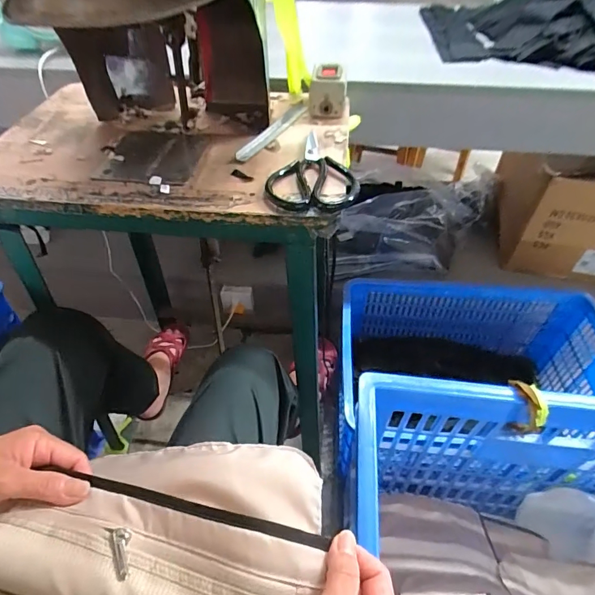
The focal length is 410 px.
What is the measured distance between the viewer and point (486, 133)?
0.822 m

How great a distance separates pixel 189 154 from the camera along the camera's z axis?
534mm

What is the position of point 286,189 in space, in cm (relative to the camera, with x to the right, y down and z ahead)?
(-1.3, -12.6, 47.8)

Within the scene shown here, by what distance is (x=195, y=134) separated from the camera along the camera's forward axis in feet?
1.932

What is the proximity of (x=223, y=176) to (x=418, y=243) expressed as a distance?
27.14 inches

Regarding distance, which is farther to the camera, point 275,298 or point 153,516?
point 275,298

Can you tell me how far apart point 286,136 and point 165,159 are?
170 millimetres

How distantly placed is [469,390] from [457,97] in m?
0.525

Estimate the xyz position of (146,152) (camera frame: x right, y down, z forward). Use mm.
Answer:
(-196, -188, 529)

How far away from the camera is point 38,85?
2.570 feet

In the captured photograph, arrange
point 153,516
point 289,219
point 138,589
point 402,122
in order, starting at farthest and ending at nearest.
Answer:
point 402,122 → point 289,219 → point 153,516 → point 138,589

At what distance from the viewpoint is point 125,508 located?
324mm

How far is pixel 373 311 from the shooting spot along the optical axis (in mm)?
1059

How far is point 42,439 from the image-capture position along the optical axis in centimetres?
34.8

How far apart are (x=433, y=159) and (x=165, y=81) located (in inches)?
66.24

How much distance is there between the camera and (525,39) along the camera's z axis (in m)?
0.839

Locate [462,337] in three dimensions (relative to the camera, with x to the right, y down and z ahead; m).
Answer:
(0.453, 0.110, 1.114)

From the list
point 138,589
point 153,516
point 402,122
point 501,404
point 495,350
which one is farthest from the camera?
point 495,350

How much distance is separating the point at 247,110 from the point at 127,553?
57.1cm

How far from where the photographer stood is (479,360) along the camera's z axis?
3.928 feet

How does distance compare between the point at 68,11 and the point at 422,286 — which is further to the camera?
the point at 422,286

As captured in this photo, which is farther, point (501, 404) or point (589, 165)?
point (589, 165)

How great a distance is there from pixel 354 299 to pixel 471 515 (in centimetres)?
53.9
